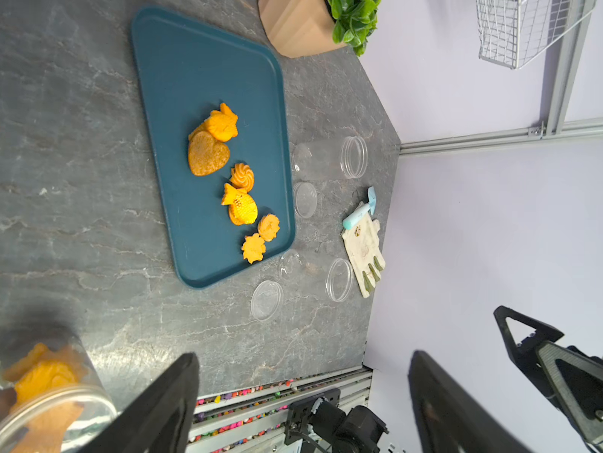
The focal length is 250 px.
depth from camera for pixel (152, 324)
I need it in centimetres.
29.4 centimetres.
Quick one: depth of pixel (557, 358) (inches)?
9.2 inches.
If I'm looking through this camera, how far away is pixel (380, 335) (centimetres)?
83.1 centimetres.
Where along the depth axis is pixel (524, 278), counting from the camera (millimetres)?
664 millimetres.
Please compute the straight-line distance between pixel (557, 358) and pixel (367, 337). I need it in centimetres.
66.0 centimetres.
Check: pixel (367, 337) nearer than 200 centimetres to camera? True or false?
True.
